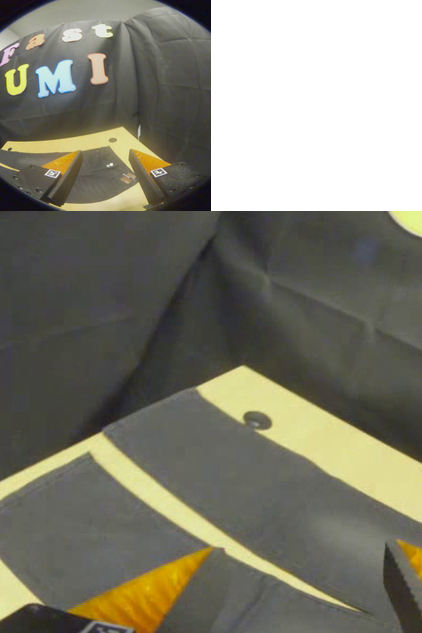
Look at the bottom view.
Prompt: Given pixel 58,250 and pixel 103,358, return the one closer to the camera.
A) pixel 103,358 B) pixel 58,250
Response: B)

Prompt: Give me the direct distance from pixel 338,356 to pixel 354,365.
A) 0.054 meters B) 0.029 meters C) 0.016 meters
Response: A)

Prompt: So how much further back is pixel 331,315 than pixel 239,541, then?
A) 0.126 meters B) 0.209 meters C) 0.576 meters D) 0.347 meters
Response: D)

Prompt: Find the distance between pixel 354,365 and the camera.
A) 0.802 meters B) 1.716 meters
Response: A)

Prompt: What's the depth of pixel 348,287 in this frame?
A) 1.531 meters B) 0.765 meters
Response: B)

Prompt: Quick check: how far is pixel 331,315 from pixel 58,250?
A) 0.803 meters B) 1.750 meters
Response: A)

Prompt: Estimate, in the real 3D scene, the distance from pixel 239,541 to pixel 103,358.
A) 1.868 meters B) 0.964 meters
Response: B)

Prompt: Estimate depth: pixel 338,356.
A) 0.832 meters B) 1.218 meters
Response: A)

